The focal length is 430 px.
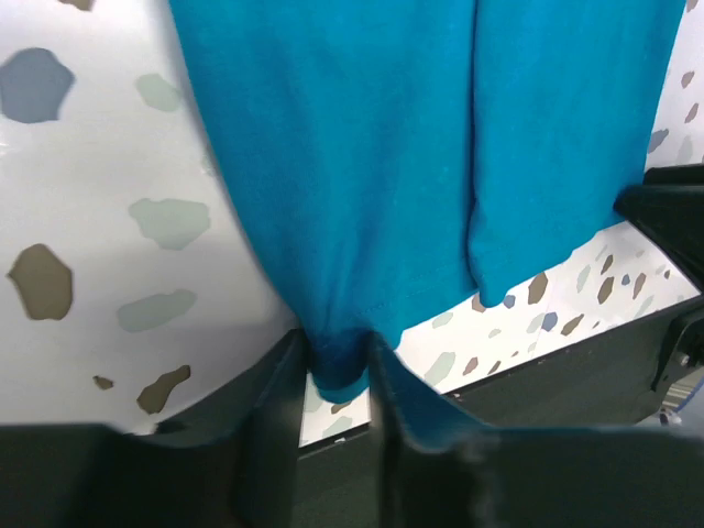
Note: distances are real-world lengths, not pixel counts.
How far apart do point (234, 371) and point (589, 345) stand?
23.1cm

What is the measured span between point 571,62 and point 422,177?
75mm

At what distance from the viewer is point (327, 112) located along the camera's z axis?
0.12 m

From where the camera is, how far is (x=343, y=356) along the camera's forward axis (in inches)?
5.86

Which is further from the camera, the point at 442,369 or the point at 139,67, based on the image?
the point at 442,369

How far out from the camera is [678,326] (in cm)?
32.9

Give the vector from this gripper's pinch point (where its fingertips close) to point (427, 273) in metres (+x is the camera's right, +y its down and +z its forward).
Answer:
(0.034, -0.022, 0.017)

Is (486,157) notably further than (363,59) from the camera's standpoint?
Yes

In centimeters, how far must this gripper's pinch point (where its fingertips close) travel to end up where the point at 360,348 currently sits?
1.0

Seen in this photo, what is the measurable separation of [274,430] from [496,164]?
0.401 ft

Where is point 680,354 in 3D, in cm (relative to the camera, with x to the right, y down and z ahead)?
(26.2, 7.1, 34.5)

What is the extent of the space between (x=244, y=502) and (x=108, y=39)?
9.6 centimetres

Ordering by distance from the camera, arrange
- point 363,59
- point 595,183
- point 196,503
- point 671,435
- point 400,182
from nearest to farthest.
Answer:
point 671,435, point 196,503, point 363,59, point 400,182, point 595,183

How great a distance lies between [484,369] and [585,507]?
203 mm

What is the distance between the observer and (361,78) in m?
0.12

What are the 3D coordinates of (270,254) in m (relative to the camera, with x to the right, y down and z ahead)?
(-0.027, -0.004, 0.128)

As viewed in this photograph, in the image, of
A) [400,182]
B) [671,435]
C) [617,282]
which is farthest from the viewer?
[617,282]

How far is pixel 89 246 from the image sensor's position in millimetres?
105

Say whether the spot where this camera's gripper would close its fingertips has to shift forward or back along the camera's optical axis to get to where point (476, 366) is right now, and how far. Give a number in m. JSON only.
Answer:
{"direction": "forward", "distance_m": 0.071}

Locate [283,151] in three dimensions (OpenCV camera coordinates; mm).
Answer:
(-21, -31, 116)

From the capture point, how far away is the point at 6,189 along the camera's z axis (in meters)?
0.09

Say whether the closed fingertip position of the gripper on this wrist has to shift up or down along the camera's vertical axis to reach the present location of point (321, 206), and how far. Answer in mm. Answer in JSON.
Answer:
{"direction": "up", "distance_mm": 42}

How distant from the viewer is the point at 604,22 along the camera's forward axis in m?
0.16

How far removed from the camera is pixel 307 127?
11.6 cm

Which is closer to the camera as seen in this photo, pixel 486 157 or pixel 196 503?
pixel 196 503

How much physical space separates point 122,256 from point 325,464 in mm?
125

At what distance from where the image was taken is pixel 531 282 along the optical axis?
0.699ft
